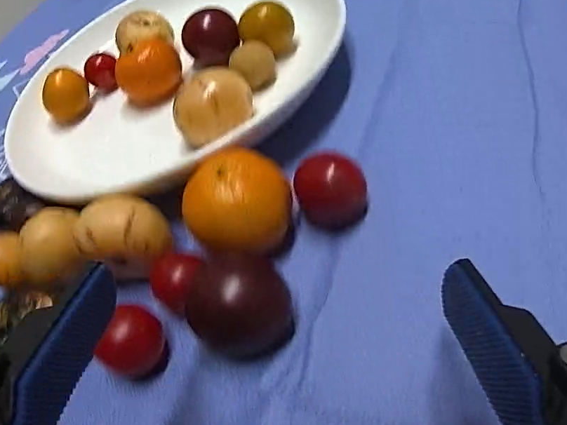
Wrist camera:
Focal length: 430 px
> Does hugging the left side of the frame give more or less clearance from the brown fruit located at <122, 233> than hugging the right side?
Less
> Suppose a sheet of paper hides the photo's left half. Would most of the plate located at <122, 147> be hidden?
Yes
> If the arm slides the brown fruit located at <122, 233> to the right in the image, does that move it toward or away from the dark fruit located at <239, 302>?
Toward
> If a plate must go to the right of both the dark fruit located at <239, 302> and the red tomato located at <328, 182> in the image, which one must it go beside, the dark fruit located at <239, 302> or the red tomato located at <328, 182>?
The red tomato
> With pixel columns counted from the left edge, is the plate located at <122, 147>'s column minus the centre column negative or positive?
Negative
